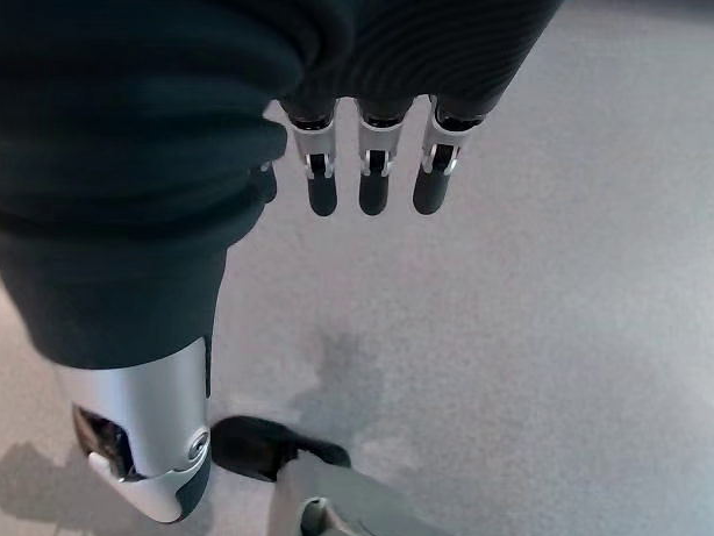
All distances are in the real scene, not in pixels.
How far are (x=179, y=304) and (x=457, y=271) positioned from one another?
21.19 inches

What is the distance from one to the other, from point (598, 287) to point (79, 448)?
78.6 centimetres

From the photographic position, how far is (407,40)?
0.080 meters

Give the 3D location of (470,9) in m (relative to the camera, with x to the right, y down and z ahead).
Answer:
(0.021, -0.049, 0.074)

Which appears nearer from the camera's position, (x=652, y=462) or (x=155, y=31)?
(x=155, y=31)

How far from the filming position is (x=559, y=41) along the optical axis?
29.73 inches

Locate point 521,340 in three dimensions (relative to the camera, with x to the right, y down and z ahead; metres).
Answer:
(0.242, 0.107, 0.555)

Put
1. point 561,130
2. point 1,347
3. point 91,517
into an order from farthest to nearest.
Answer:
point 561,130 > point 1,347 > point 91,517

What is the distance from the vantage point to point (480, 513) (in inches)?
18.66

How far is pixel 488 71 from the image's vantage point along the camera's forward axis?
3.64 inches

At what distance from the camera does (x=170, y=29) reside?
0.168 feet

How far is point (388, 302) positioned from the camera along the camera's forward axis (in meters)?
0.557

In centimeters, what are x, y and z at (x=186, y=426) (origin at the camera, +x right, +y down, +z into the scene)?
(-5.3, 4.9, 10.9)

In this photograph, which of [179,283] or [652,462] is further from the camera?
[652,462]

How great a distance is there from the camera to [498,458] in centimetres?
49.8

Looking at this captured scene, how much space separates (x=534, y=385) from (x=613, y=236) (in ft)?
0.932

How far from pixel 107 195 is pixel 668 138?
89.6cm

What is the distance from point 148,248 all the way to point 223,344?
0.489 meters

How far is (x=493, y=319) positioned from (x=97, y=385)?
1.797 feet

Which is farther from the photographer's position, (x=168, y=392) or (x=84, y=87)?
(x=168, y=392)

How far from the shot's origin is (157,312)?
0.079m

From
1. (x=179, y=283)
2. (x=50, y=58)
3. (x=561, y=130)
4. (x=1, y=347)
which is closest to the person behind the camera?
(x=50, y=58)

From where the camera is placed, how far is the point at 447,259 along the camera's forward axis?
0.587m
